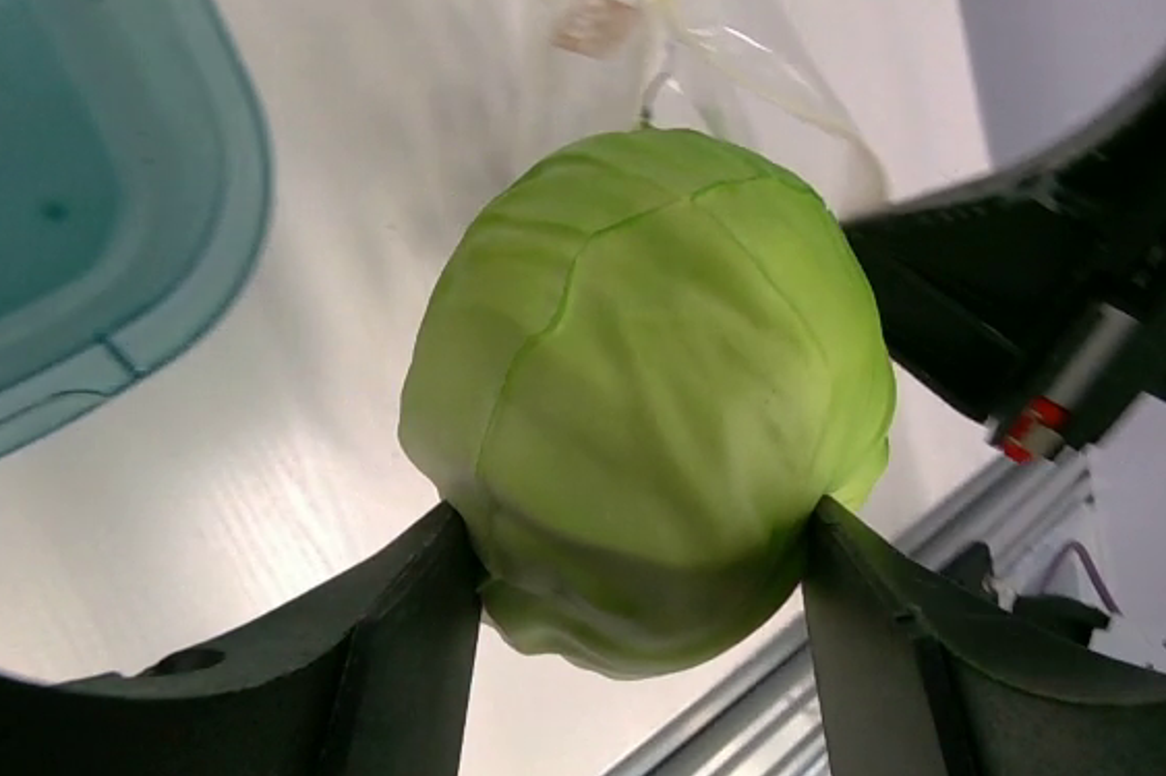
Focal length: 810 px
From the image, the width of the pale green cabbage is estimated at 8.3 cm.
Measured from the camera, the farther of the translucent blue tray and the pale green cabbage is the translucent blue tray.
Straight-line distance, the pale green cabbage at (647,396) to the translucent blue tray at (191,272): 20.7 cm.
